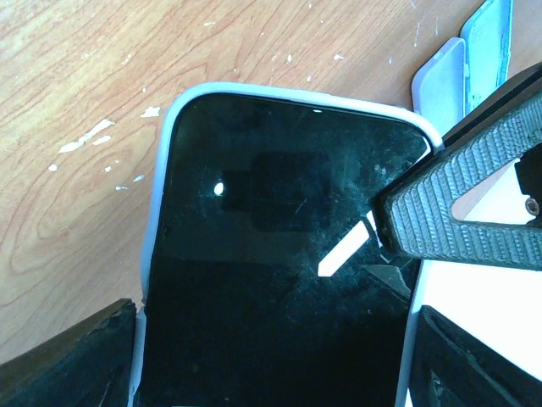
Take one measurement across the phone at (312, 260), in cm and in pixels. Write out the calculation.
Actual size ≈ 7.1 cm
Edges: (145, 237), (417, 275)
Size in pixels = sqrt((417 - 145)^2 + (275 - 237)^2) = 275 px
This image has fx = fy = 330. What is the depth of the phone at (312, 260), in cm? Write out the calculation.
Distance from the camera = focal length * actual size / size in pixels = 330 * 7.1 / 275 = 8.5 cm
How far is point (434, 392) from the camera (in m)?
0.082
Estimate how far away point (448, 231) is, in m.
0.083
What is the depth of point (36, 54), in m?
0.166
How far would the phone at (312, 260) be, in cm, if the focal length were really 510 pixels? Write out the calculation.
Distance from the camera = focal length * actual size / size in pixels = 510 * 7.1 / 275 = 13.2 cm
